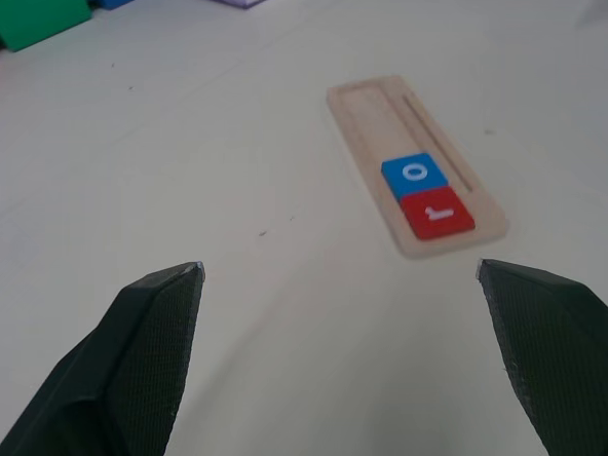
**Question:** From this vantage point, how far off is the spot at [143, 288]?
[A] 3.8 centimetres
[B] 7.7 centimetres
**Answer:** B

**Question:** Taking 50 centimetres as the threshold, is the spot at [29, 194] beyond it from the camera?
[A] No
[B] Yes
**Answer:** A

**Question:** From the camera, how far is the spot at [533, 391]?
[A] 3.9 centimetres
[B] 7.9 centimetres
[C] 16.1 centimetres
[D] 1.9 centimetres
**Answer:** B

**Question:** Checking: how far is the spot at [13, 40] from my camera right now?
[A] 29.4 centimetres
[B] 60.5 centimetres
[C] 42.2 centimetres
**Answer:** C

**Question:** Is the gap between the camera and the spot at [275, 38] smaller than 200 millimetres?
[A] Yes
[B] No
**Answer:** B

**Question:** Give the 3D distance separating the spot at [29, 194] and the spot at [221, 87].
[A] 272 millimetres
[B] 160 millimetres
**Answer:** B

